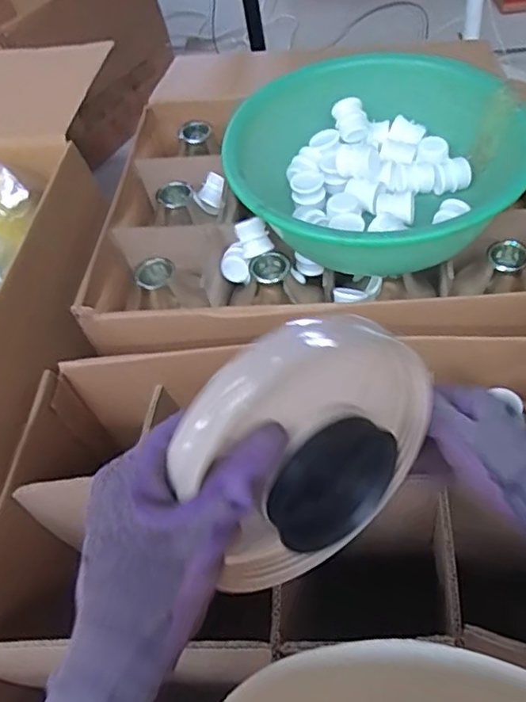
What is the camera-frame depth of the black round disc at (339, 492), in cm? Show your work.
Edge pixels: (281, 541), (390, 432)
Physical span across the line of sight: about 7.9 cm
Apparent span = sqrt((390 - 281)^2 + (541 - 432)^2) = 154 px
Focal length: about 600 px
Depth = focal length * physical span / apparent span = 600 * 7.9 / 154 = 30.8 cm
